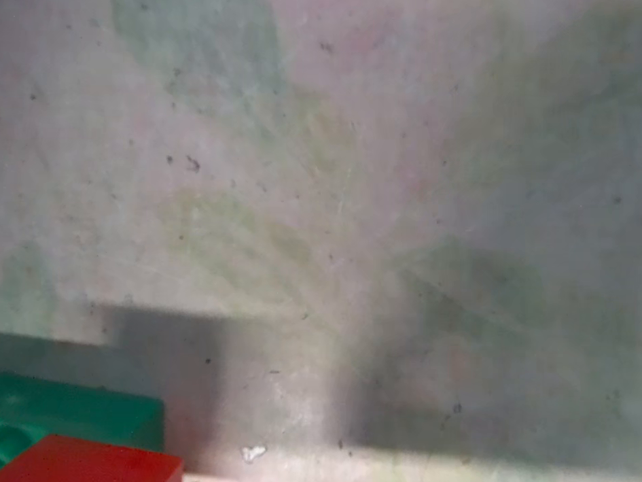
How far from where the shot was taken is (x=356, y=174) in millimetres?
103

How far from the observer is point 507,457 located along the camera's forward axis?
0.10 m

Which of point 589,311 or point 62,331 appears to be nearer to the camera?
point 589,311

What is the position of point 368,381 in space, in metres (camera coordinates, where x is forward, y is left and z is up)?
(0.111, -0.012, -0.033)

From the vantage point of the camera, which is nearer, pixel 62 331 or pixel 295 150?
pixel 295 150

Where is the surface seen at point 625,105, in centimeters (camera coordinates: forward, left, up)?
(8.8, -6.2, 2.6)

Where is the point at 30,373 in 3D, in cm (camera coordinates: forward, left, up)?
(13.2, 7.7, -3.4)

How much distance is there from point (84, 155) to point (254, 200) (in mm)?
42

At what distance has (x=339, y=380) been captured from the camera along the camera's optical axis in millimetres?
112

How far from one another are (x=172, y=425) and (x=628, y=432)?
0.378 ft

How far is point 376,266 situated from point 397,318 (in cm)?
1.3

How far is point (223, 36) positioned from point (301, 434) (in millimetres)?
89

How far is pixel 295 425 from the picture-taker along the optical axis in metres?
0.12

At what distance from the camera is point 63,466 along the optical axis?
10.0 centimetres

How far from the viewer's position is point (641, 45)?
86mm

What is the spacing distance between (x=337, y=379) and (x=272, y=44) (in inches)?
2.86

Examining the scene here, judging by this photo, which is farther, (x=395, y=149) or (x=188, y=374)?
(x=188, y=374)

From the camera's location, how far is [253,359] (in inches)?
4.59

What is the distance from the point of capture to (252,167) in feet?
0.36

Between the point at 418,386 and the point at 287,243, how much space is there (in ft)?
0.15

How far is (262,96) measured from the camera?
10.5 cm
